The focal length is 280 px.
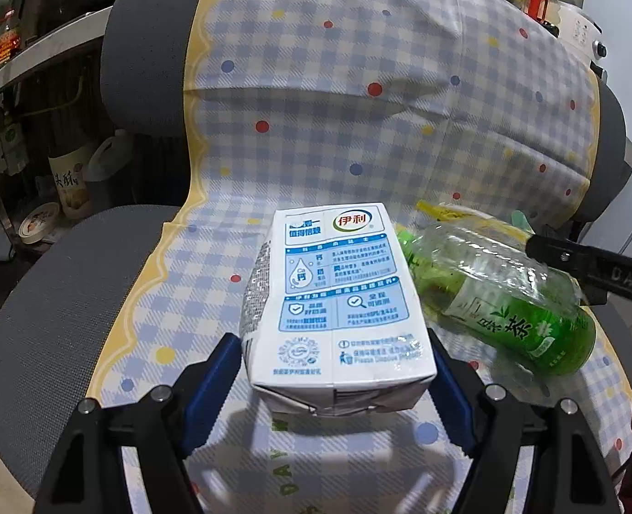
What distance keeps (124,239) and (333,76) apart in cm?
27.8

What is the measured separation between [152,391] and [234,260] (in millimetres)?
195

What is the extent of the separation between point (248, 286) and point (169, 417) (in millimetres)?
80

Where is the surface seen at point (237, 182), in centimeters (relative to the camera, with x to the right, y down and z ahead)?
(-9.9, -9.4, 33.9)

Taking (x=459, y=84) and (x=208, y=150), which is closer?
(x=459, y=84)

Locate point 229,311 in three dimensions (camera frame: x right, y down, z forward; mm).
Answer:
(-68, 42, 210)

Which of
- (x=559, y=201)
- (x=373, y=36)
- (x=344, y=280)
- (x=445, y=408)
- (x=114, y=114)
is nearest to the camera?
(x=445, y=408)

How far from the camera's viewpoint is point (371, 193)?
1.103 feet

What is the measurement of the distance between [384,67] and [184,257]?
0.910 ft

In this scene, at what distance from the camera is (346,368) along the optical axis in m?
0.088

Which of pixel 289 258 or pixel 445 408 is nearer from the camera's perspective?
pixel 445 408

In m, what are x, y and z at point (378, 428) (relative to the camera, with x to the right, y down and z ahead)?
(0.038, 0.105, 0.147)

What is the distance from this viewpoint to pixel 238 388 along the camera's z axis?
6.39 inches

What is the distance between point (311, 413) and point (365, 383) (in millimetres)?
30

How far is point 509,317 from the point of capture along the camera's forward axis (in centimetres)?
17.8

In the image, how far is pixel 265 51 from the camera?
240mm

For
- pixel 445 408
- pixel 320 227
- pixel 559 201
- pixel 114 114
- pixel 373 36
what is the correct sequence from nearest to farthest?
pixel 445 408 < pixel 320 227 < pixel 373 36 < pixel 114 114 < pixel 559 201

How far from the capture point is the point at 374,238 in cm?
13.7

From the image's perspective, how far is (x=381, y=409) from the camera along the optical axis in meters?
0.097

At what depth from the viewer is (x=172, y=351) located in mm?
174

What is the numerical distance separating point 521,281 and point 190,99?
0.371 m

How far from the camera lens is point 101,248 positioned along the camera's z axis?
9.21 inches
